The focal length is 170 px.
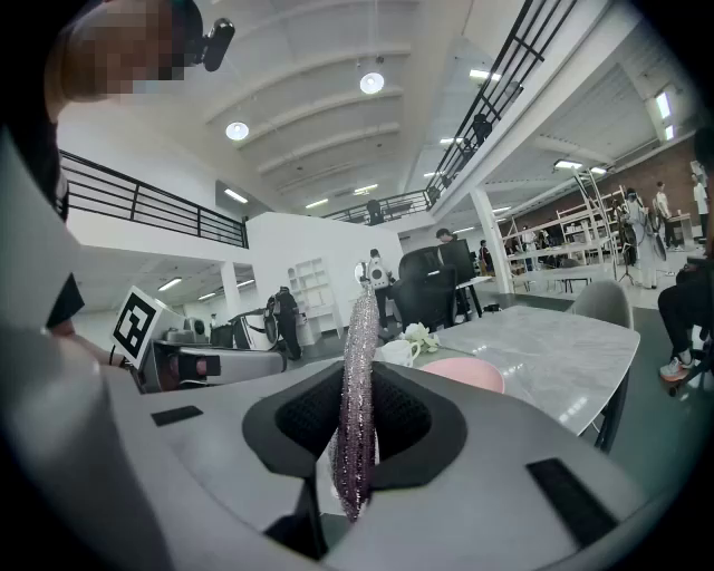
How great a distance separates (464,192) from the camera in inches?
123.75

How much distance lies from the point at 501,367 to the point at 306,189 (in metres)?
6.427

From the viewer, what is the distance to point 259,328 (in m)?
3.035

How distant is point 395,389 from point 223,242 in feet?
15.768

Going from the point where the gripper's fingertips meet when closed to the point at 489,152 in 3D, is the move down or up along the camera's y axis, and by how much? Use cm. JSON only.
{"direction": "up", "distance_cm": 221.1}

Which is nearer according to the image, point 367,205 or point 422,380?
point 422,380

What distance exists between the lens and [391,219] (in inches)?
201.60

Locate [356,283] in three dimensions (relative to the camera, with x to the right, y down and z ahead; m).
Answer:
(-0.050, 0.104, 3.978)

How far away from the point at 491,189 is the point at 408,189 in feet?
9.172

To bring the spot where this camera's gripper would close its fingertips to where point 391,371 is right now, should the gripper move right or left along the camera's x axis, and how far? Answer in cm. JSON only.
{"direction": "right", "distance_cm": 2.5}

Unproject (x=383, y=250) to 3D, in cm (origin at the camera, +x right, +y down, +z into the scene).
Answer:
(59.5, -70.3, 402.4)

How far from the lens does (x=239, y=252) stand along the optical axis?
385.8 cm

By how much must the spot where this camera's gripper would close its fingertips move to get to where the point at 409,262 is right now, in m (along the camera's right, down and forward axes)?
(0.326, -0.157, 0.914)

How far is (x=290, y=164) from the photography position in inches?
179.03

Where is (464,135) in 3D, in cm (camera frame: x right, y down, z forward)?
(217.9, -296.1, 249.6)

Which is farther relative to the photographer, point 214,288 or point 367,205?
point 367,205

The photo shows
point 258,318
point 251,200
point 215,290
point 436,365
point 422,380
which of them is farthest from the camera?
point 251,200

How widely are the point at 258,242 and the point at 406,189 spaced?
493.1cm

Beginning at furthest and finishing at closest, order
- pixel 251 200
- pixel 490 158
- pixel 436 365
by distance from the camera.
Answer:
pixel 251 200 > pixel 490 158 > pixel 436 365

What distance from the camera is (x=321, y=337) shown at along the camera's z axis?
391.2 cm

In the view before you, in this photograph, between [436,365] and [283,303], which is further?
[283,303]

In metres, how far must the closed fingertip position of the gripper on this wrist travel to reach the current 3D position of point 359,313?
0.031

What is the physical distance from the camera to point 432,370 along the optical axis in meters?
0.450

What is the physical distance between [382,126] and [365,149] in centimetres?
88.3

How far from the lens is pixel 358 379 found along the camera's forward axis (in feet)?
0.297

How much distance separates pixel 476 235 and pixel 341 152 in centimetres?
496.4

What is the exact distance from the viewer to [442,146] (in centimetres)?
363.3
